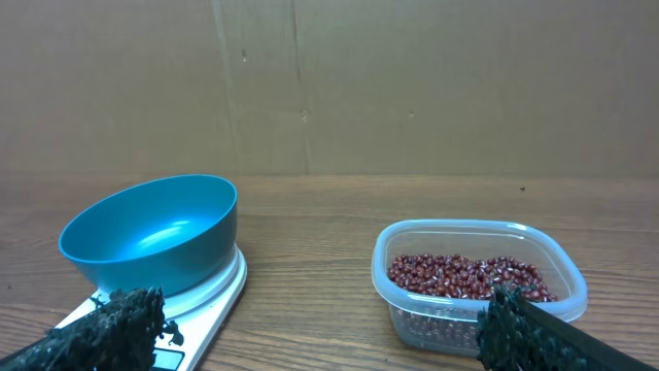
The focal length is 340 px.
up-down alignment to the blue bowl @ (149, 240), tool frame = down 0.154 m
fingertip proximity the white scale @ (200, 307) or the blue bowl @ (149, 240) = white scale
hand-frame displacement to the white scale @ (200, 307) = left 0.122 m, then down 0.168 m, then forward 0.167 m
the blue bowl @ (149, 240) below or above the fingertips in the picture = above
